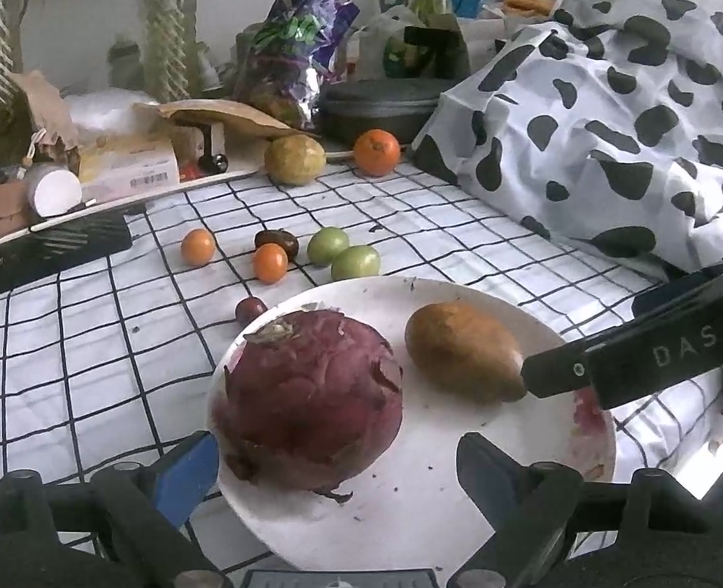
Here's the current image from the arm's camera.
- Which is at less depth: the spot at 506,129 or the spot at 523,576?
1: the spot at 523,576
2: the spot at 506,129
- 1
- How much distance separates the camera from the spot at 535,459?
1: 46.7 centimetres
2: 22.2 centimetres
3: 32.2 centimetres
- 2
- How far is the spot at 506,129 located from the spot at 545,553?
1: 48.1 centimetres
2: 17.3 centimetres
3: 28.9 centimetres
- 1
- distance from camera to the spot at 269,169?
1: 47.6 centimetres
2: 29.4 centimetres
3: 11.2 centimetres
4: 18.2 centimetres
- 1
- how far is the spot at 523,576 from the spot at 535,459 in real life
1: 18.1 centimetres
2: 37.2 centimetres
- 1
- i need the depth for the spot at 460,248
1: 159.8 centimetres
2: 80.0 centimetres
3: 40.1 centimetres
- 3
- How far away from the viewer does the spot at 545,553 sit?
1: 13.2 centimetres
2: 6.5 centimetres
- 2
